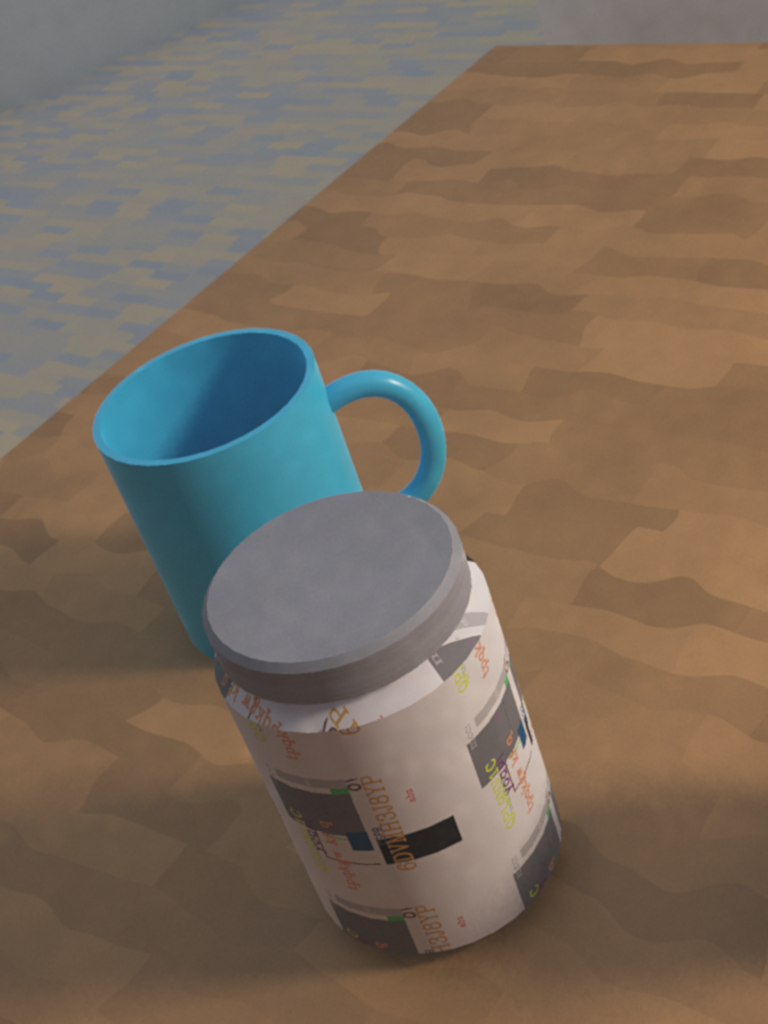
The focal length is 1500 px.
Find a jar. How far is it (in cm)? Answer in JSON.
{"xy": [385, 719], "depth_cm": 37.9}
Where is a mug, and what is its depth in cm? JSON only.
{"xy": [246, 470], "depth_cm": 51.4}
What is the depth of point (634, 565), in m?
0.551
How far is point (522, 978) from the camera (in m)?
0.426
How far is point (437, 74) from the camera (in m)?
3.092
